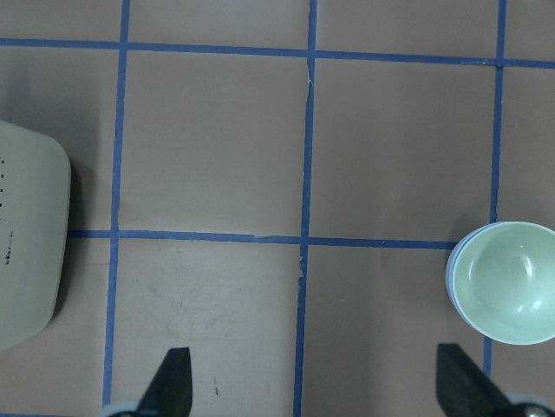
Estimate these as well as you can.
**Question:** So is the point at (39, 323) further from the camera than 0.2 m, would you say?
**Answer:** Yes.

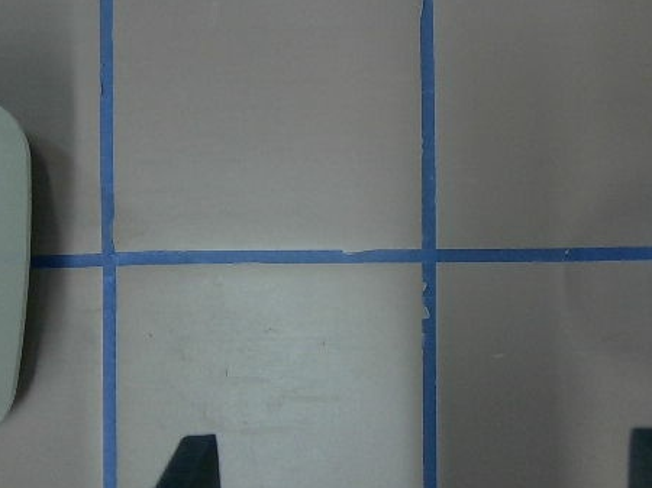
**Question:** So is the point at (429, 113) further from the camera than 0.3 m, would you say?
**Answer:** Yes.

